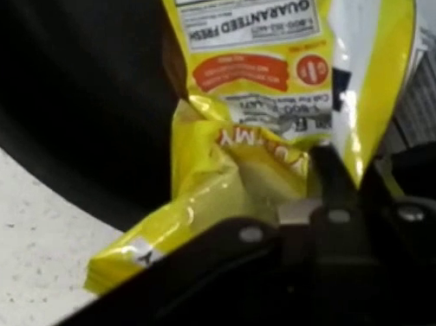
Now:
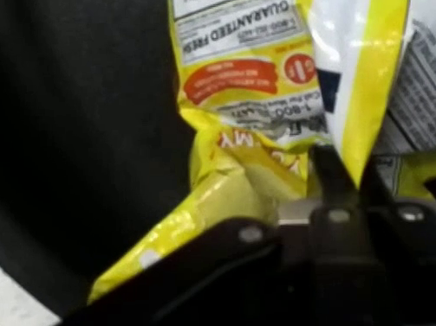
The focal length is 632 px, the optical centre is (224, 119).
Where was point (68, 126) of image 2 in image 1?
[73, 55]
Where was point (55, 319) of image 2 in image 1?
[80, 218]
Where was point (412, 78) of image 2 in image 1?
moved
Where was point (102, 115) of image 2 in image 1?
[101, 43]
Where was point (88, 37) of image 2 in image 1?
out of view
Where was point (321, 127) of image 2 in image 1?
moved
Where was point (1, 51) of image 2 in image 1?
out of view
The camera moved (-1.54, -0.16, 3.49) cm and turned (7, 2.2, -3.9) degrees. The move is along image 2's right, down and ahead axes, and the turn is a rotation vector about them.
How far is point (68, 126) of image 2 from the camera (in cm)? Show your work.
In image 1: (73, 55)
Lens distortion: small
Without the rotation = (73, 55) rotated by (-7, -2.2, 3.9) degrees = (50, 121)
Disparity in x = 50 - 68 = -18 px
Pixels from centre = 50 - 224 = -174 px
Depth = (focal length · move right - pixels from centre · move ahead) / disparity = (632 · (-1.54) - (-174) · 3.49) / (-18) = (-973.28 - (-607.26)) / (-18) = -366.02 / (-18) = 20.3 cm
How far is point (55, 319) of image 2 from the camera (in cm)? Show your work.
In image 1: (80, 218)
Lens distortion: small
Without the rotation = (80, 218) rotated by (-7, -2.2, 3.9) degrees = (41, 289)
Disparity in y = 289 - 319 = -30 px
Pixels from centre = 289 - 119 = 170 px
Depth = (focal length · move down - pixels from centre · move ahead) / disparity = (632 · (-0.16) - 170 · 3.49) / (-30) = (-101.12 - 593.3) / (-30) = -694.42 / (-30) = 23.1 cm
